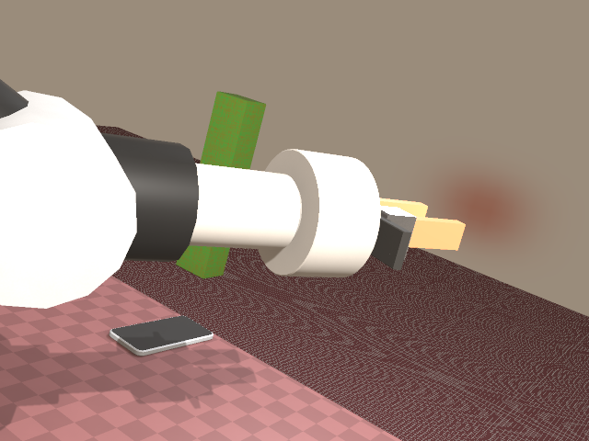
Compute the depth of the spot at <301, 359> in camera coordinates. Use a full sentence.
In camera coordinates, the spot at <301, 359> has a depth of 275.1 centimetres.
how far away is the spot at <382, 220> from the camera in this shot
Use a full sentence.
Measured from the camera, the spot at <382, 220> is 38.5 centimetres away.
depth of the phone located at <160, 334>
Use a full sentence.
As far as I can tell, the phone located at <160, 334> is 94.0 centimetres from the camera.
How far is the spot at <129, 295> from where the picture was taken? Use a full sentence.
The distance between the camera and the spot at <129, 295> comes out to 106.4 centimetres.
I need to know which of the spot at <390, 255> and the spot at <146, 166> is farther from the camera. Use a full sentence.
In this photo, of the spot at <390, 255> and the spot at <146, 166>, the more distant one is the spot at <390, 255>.
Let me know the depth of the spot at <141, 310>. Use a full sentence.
The distance between the lens and the spot at <141, 310> is 102.3 centimetres.
